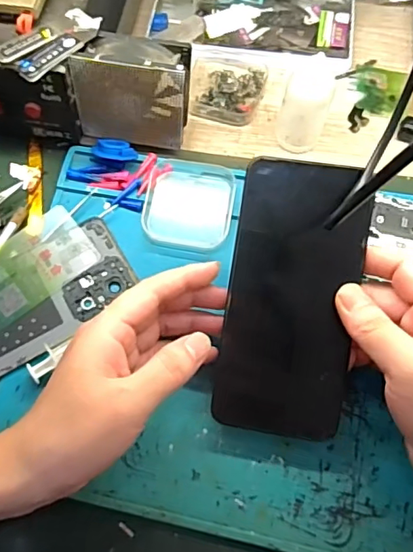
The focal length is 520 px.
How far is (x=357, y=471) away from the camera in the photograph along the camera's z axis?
32.4 centimetres

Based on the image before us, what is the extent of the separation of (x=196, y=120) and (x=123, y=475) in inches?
10.97

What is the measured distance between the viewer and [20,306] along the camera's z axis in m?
0.35

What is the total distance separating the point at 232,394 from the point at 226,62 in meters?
0.29

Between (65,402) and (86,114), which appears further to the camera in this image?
(86,114)

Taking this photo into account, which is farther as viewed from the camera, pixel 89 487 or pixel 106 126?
pixel 106 126

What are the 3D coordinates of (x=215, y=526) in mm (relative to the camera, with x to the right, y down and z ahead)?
(3, 145, 308)

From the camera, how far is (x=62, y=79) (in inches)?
13.55

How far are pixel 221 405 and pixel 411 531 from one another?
12.6 cm

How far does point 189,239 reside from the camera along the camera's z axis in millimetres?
384

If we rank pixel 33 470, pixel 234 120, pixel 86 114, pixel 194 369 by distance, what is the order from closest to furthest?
pixel 33 470 → pixel 194 369 → pixel 86 114 → pixel 234 120

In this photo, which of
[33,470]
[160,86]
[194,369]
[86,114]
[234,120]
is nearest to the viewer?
[33,470]

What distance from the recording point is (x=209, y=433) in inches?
12.92

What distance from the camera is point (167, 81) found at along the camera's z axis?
342 mm

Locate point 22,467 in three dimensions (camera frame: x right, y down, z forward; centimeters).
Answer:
(-9.1, 9.4, 25.1)

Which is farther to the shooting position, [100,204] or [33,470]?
[100,204]

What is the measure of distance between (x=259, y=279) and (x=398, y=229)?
0.13 meters

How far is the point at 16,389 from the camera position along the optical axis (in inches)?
13.11

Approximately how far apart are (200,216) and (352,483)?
201 millimetres

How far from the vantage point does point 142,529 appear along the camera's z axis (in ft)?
1.01

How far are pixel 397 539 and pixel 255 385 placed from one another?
115 mm

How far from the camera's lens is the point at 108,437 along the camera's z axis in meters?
0.25

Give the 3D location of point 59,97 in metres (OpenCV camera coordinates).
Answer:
(-0.106, -0.127, 0.357)
